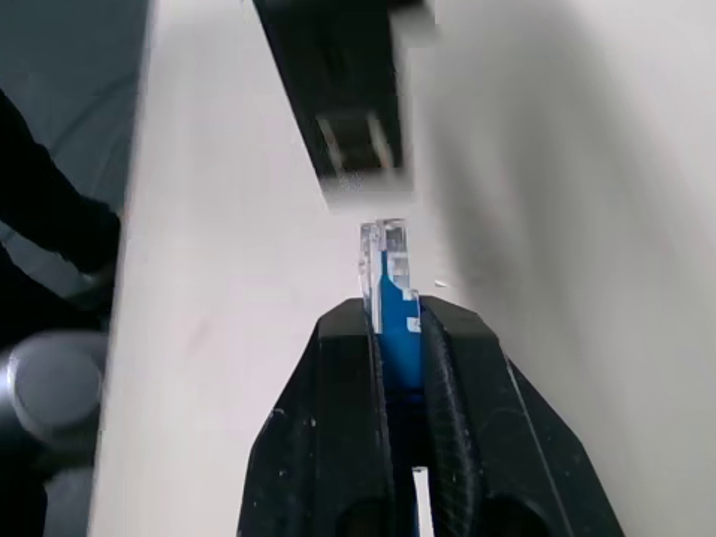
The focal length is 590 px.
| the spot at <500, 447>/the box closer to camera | The spot at <500, 447> |
